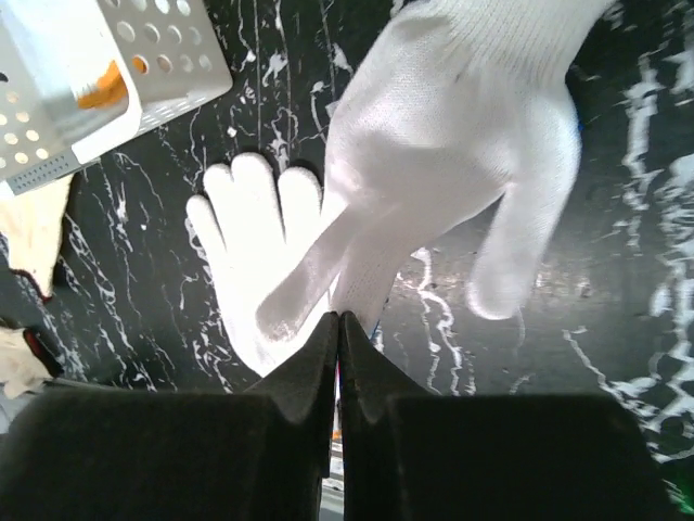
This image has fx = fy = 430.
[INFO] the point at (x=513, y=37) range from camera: 0.17 m
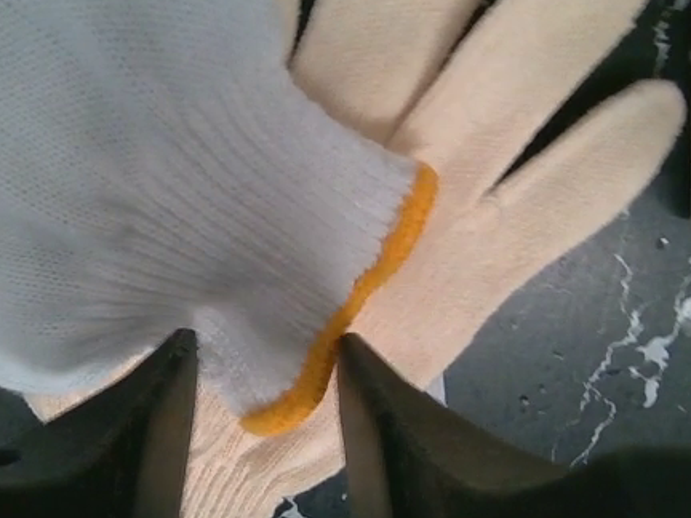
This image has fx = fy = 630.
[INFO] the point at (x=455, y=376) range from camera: 0.19 m
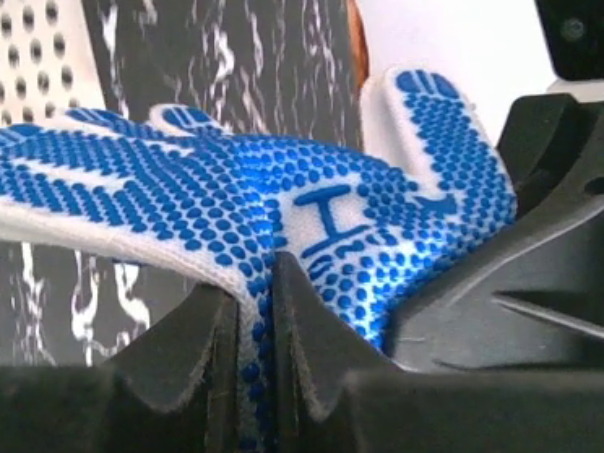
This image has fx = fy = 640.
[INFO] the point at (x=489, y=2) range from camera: 0.72 m
